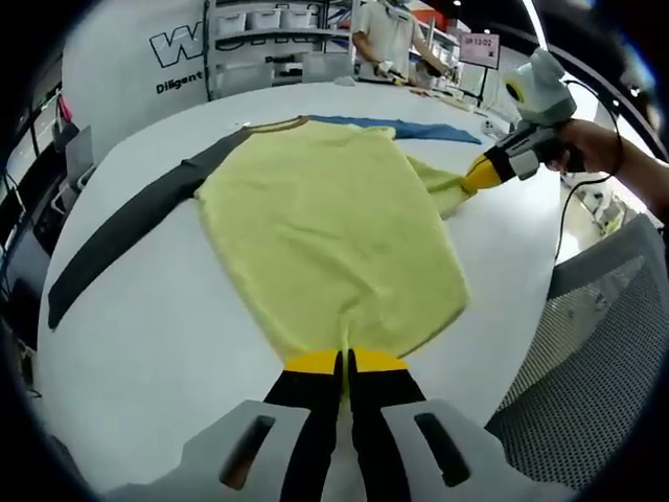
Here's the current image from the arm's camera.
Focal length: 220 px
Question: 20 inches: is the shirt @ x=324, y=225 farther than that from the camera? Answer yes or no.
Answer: no

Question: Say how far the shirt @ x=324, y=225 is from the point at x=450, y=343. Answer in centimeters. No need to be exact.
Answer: That's roughly 13 centimeters.

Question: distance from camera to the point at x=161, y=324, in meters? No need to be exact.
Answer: The point at x=161, y=324 sits about 0.12 meters away.

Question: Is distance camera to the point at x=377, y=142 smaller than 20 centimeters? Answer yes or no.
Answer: no

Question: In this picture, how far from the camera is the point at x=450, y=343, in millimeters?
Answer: It's roughly 127 millimeters from the lens.

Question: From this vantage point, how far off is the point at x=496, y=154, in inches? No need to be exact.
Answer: It's about 7 inches away.

